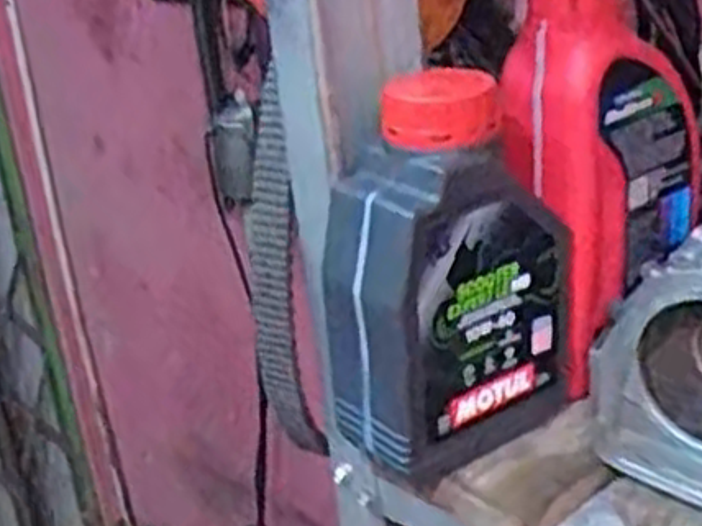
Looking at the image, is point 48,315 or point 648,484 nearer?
point 648,484

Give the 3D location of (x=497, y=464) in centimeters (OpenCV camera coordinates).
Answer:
(7.3, 10.1, 55.0)

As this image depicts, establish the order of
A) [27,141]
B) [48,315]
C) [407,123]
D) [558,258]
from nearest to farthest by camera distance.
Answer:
[407,123] < [558,258] < [27,141] < [48,315]

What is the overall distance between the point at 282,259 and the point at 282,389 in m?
0.077

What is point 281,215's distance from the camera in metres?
0.561

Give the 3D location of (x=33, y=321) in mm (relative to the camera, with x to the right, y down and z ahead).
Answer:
(-558, 104, 1903)

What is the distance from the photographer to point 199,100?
5.280ft

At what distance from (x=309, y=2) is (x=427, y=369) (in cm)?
17.8

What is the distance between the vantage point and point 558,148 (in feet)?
1.778

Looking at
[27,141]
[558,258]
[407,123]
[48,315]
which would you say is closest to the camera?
[407,123]

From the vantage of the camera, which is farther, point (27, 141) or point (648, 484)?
point (27, 141)

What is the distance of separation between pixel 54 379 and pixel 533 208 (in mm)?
1615

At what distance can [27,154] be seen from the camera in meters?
1.744

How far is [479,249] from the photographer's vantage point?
514 millimetres

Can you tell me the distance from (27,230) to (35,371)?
0.299 meters

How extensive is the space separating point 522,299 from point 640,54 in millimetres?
133

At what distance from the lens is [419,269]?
492 millimetres

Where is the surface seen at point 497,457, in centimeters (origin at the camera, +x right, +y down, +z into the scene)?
(7.3, 9.8, 55.2)

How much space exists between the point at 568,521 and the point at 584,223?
0.480ft

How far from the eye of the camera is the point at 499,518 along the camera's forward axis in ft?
1.730

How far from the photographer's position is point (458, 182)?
1.615ft

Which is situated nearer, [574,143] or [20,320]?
[574,143]

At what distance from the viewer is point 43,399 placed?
78.67 inches
